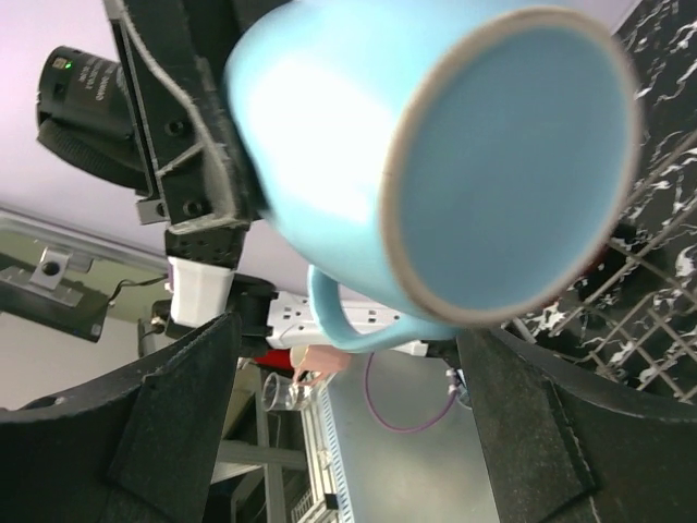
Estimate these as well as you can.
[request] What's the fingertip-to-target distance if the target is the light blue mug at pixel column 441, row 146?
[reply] 9.3 centimetres
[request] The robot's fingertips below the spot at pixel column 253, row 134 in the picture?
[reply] yes
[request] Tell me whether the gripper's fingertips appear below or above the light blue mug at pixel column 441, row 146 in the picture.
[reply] below
